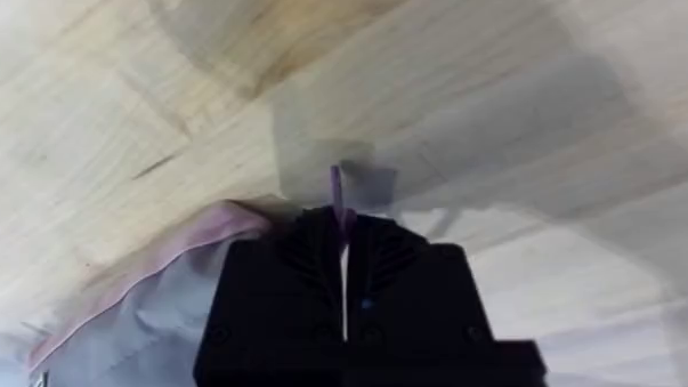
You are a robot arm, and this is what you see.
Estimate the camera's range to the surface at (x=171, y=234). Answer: 9.5 inches
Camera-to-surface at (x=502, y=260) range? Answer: 9.2 inches
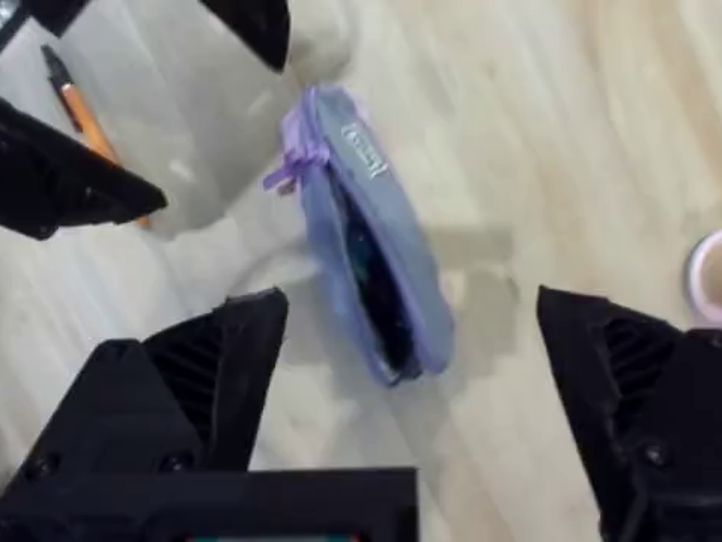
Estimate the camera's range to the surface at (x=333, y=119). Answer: 14.4 inches
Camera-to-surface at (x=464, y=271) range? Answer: 17.8 inches
